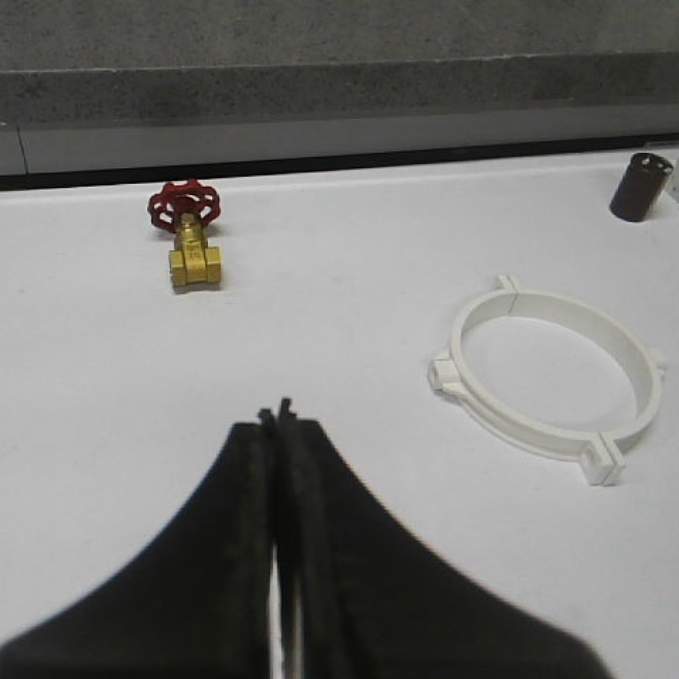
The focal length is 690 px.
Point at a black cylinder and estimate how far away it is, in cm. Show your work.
Location: (642, 183)
Edge pixels: (623, 178), (657, 195)
Span in the image = sqrt((657 - 623)**2 + (195 - 178)**2) = 38 px
True span ~ 2.9 cm
Distance from the camera = focal length * true span / span in the image = 690 * 2.9 / 38 = 52.7 cm
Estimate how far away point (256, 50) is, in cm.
52.2
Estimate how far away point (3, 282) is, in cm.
47.0
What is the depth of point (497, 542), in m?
0.350
